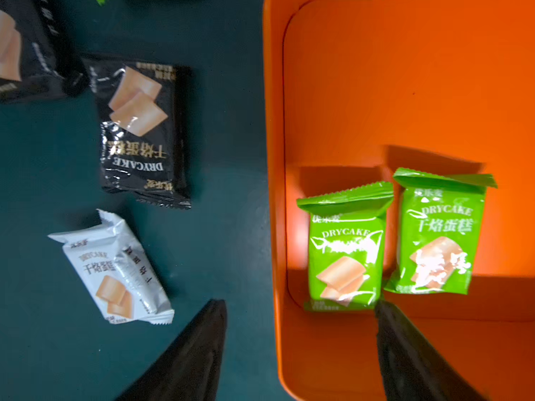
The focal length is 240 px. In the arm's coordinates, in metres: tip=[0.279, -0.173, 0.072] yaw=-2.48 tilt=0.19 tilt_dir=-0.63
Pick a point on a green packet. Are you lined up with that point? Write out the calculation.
Green packet: pixel (348, 220)
Spot straight below the gripper: (306, 251)
Gap right in the picture ≈ 0.023 m
Gap up in the picture ≈ 0.019 m
Picture right, in the arm's axes = (cos(yaw), sin(yaw)) = (cos(-2.48), sin(-2.48)) = (-0.789, -0.614)
Picture up, in the arm's axes = (-sin(yaw), cos(yaw)) = (0.614, -0.789)
Move = gap right · picture right + gap up · picture up = 0.023 · (-0.789, -0.614) + 0.019 · (0.614, -0.789) = (-0.006, -0.029) m
Goal = tip + move = (0.279, -0.173) + (-0.006, -0.029) = (0.273, -0.202) m
Distance to move = √((-0.006)² + (-0.029)²) = 0.030 m
Lined up (within 0.02 m)? 0.030 ≥ 0.02, so no
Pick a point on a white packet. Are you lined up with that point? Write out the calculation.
White packet: pixel (103, 250)
Spot straight below the gripper: (306, 251)
Gap right in the picture ≈ -0.128 m
Gap up in the picture ≈ -0.004 m
Picture right, in the arm's axes = (cos(yaw), sin(yaw)) = (cos(-2.48), sin(-2.48)) = (-0.789, -0.614)
Picture up, in the arm's axes = (-sin(yaw), cos(yaw)) = (0.614, -0.789)
Move = gap right · picture right + gap up · picture up = -0.128 · (-0.789, -0.614) + (-0.004) · (0.614, -0.789) = (0.099, 0.082) m
Goal = tip + move = (0.279, -0.173) + (0.099, 0.082) = (0.378, -0.091) m
Distance to move = √(0.099² + 0.082²) = 0.129 m
Lined up (within 0.02 m)? 0.129 ≥ 0.02, so no
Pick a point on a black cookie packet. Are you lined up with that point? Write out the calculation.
Black cookie packet: pixel (30, 64)
Spot straight below the gripper: (306, 251)
Gap right in the picture ≈ -0.143 m
Gap up in the picture ≈ 0.096 m
Picture right, in the arm's axes = (cos(yaw), sin(yaw)) = (cos(-2.48), sin(-2.48)) = (-0.789, -0.614)
Picture up, in the arm's axes = (-sin(yaw), cos(yaw)) = (0.614, -0.789)
Move = gap right · picture right + gap up · picture up = -0.143 · (-0.789, -0.614) + 0.096 · (0.614, -0.789) = (0.172, 0.012) m
Goal = tip + move = (0.279, -0.173) + (0.172, 0.012) = (0.451, -0.161) m
Distance to move = √(0.172² + 0.012²) = 0.172 m
Lined up (within 0.02 m)? 0.172 ≥ 0.02, so no
